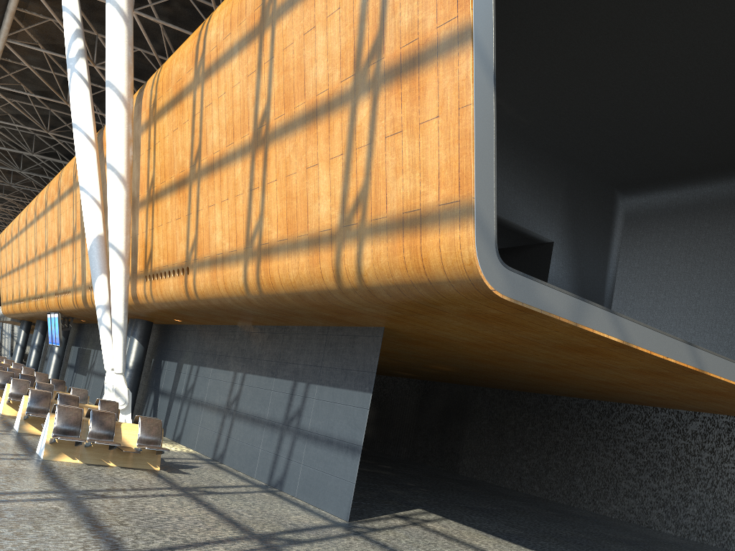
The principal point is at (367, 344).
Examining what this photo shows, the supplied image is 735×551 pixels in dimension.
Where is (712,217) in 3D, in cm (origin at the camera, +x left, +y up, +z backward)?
(-840, 308, -1540)

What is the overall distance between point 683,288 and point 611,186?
339 centimetres

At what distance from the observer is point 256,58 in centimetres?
934

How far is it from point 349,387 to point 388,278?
3542mm

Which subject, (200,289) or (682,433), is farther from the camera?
(682,433)

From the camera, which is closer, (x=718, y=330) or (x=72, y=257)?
(x=718, y=330)

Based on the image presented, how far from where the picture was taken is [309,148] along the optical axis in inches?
324

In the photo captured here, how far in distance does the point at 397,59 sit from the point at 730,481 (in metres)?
13.6

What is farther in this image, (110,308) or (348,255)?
(110,308)

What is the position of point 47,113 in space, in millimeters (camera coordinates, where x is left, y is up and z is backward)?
(21860, 15727, -43163)

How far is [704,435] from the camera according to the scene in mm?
15966

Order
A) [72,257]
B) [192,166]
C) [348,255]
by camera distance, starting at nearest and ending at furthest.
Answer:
[348,255] < [192,166] < [72,257]

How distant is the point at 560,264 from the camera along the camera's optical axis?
15.8 meters

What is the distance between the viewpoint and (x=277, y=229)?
29.6 feet

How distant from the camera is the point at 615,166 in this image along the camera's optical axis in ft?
51.4

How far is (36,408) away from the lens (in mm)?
12677

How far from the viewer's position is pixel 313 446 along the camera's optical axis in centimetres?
1079

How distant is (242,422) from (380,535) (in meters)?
5.06

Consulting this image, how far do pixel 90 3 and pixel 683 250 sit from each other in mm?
27139

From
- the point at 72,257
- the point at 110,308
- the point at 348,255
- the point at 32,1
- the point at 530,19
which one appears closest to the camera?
the point at 348,255

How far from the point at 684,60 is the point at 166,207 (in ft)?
32.6

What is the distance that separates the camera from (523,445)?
804 inches

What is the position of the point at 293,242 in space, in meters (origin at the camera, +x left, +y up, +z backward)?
(1.02, 1.40, -8.67)
